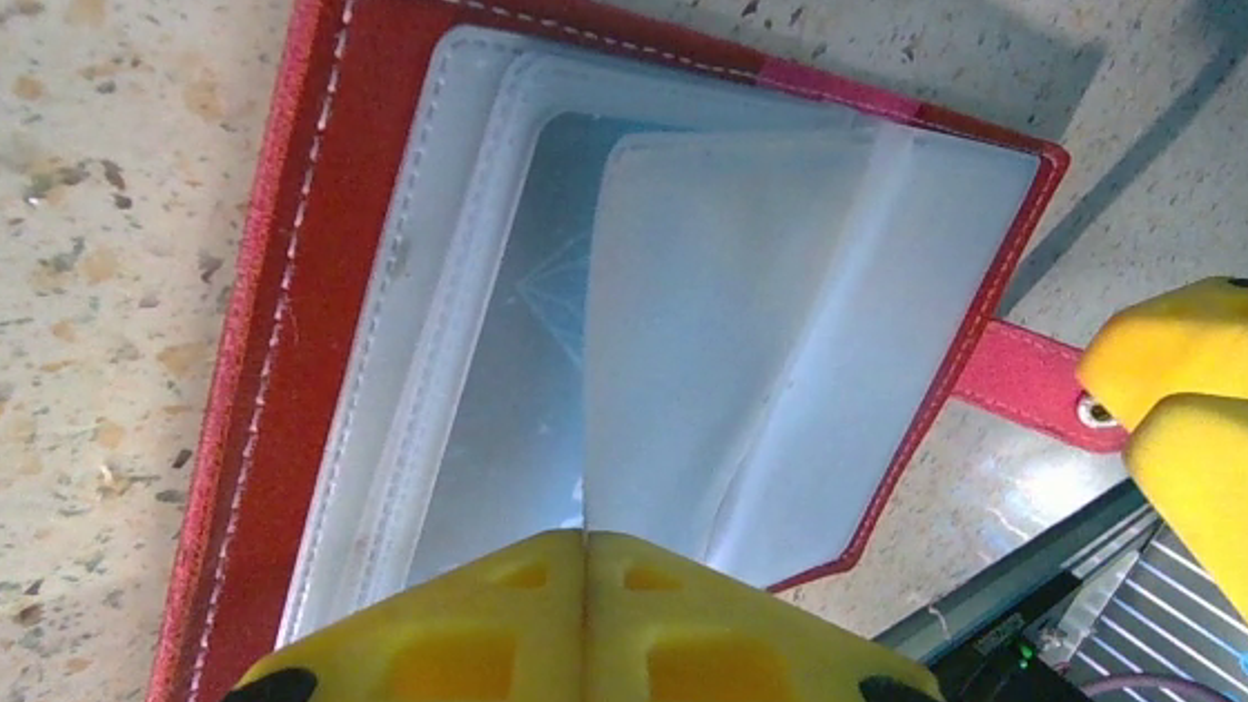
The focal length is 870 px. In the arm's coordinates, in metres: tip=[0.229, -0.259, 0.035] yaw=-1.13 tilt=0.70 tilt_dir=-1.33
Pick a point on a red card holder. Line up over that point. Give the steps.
Red card holder: at (377, 1)
Spot straight below the gripper: (478, 469)
Error right in the image ≈ -0.004 m
Error up in the image ≈ 0.058 m
Image right, in the arm's axes = (cos(yaw), sin(yaw)) = (cos(-1.13), sin(-1.13)) = (0.427, -0.904)
Image up, in the arm's axes = (-sin(yaw), cos(yaw)) = (0.904, 0.427)
Move = error right * image right + error up * image up = -0.004 * (0.427, -0.904) + 0.058 * (0.904, 0.427) = (0.051, 0.028) m
New position = tip + move = (0.229, -0.259) + (0.051, 0.028) = (0.280, -0.231) m
Distance to move = sqrt(0.051^2 + 0.028^2) = 0.058 m
Lined up before moving (within 0.02 m)? 0.058 >= 0.02, so no
